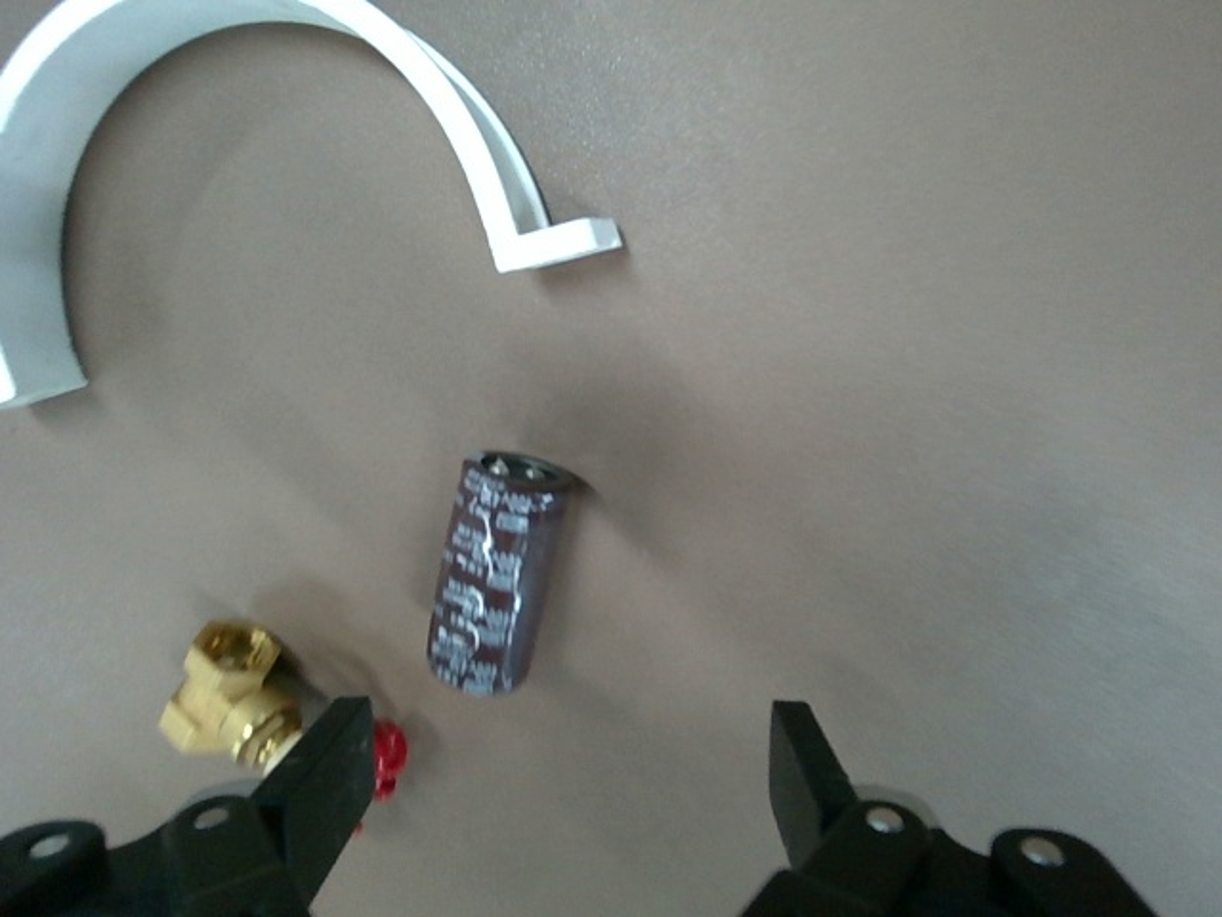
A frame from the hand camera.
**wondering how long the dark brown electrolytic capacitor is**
Approximately 0.065 m.

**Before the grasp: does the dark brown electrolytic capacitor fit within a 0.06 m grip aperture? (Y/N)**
Y

